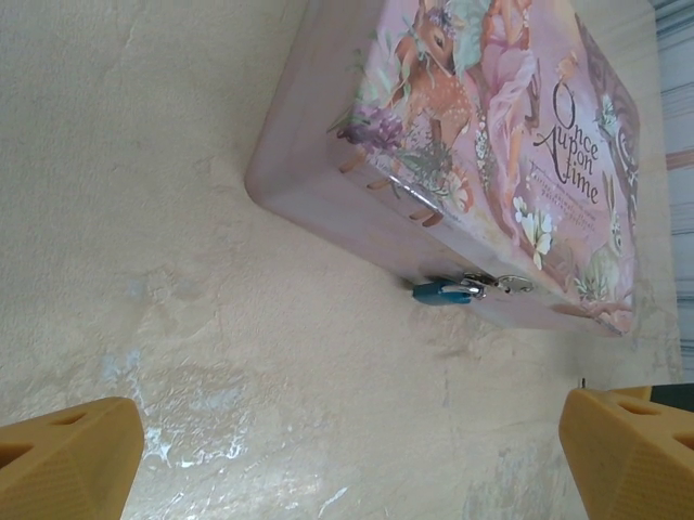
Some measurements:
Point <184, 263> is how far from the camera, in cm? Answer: ~19 centimeters
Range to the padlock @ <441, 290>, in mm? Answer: ~237 millimeters
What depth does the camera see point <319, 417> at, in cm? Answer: ~22 centimeters
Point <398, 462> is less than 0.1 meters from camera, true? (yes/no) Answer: No
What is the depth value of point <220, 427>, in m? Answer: ~0.19 meters
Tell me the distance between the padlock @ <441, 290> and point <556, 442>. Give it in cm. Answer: ~24 centimeters
